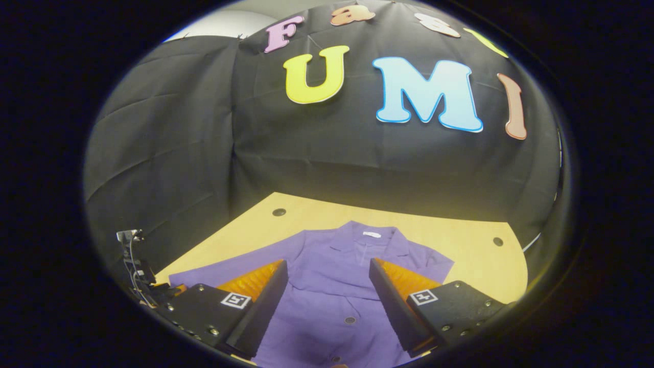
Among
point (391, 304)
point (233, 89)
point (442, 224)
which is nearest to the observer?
point (391, 304)

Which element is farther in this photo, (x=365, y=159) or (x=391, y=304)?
(x=365, y=159)

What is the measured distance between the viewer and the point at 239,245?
0.436 meters

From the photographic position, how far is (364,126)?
0.509 metres

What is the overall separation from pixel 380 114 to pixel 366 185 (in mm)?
287

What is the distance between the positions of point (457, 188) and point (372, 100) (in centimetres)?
44.4

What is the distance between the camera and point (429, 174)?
1.518 ft

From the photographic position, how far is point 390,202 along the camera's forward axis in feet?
1.872

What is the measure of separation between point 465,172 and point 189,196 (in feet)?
4.313

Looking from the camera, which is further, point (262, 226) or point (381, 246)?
point (262, 226)

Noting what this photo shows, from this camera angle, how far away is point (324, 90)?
514mm

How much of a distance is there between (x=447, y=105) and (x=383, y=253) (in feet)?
1.741

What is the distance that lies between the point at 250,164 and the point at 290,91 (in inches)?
19.17

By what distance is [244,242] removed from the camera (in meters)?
0.449

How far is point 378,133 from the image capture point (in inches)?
19.47

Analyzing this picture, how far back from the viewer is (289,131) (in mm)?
643

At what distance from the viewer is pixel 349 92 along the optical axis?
483 millimetres

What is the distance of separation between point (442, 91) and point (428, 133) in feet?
0.576

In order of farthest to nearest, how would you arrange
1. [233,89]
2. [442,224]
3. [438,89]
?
[233,89]
[442,224]
[438,89]

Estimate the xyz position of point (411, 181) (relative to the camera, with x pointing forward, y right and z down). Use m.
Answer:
(0.501, 0.280, -0.028)

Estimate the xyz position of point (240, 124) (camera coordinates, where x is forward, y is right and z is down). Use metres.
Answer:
(0.762, -0.491, -0.408)

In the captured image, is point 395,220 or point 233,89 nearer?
point 395,220

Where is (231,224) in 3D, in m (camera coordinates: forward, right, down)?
(0.540, -0.374, 0.156)
